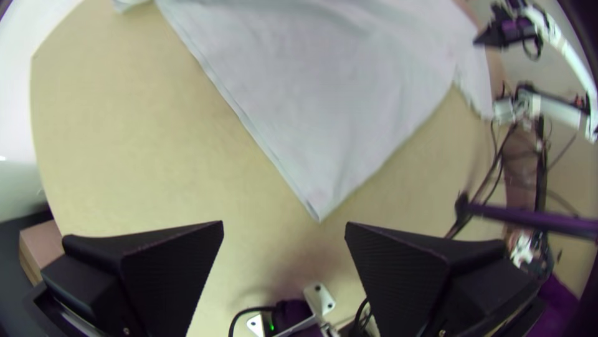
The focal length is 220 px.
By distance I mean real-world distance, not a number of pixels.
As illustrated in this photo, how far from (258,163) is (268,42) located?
0.504 feet

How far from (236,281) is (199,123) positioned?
19.0cm

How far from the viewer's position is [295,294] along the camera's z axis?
24.5 cm

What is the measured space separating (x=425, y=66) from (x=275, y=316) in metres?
0.45

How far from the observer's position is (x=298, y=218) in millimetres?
245

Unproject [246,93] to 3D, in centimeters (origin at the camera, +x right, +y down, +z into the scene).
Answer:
(-4.4, -8.9, 23.3)

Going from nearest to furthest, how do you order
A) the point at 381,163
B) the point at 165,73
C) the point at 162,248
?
1. the point at 162,248
2. the point at 165,73
3. the point at 381,163

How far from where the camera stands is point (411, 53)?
277 millimetres

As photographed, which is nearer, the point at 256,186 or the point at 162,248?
the point at 162,248

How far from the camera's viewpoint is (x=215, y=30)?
223 mm

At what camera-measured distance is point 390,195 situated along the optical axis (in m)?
0.27

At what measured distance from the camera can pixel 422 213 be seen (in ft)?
0.93

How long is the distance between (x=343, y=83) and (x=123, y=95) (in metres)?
0.28

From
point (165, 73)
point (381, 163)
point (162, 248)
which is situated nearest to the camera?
point (162, 248)

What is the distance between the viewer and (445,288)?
38 millimetres

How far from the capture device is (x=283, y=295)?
0.794ft

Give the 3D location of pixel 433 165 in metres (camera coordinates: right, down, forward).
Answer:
(0.238, -0.010, 0.286)

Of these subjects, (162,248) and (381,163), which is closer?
(162,248)

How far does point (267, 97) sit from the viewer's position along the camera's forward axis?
237mm

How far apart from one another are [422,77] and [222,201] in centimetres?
35.9

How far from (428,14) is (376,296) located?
52.9cm

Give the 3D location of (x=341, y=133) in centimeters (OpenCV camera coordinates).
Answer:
(6.8, -4.5, 25.4)

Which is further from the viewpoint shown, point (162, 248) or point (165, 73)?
point (165, 73)
